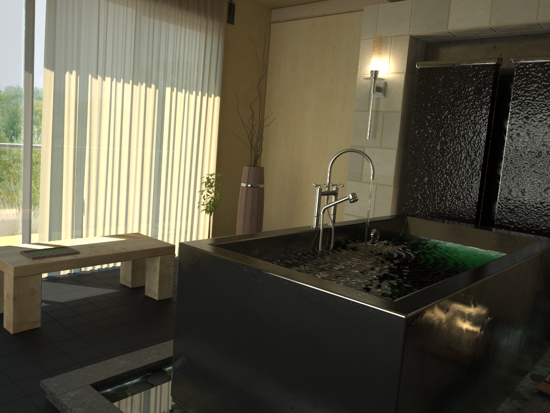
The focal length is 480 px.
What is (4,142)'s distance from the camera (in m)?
3.59

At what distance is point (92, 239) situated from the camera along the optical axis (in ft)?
11.5

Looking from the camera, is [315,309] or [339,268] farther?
[339,268]

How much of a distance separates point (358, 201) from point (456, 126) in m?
1.05

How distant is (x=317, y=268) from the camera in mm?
2258

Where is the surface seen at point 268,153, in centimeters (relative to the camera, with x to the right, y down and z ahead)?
(-8, -51, 537)

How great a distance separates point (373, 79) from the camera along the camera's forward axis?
394 centimetres

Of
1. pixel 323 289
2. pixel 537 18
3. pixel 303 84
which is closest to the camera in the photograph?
pixel 323 289

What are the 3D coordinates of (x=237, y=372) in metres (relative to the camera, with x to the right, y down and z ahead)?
(-0.15, 0.67, 1.84)

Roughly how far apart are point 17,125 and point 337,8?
3071mm

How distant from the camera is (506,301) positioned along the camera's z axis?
212 centimetres

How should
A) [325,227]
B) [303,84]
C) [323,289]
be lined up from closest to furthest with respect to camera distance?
[323,289] < [325,227] < [303,84]

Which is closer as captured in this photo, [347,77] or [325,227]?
[325,227]

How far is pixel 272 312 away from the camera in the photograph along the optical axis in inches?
67.1

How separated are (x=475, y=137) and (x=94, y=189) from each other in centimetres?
304

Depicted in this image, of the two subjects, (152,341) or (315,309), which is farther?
(152,341)

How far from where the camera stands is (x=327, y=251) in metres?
2.62

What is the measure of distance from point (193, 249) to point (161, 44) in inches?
112

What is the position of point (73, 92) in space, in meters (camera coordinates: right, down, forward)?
(-1.58, -0.83, 3.73)

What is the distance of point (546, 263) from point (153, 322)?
2.37 meters

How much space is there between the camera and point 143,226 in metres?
4.34

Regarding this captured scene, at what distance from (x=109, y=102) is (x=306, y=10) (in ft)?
7.44

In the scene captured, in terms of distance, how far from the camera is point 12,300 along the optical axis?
271 centimetres
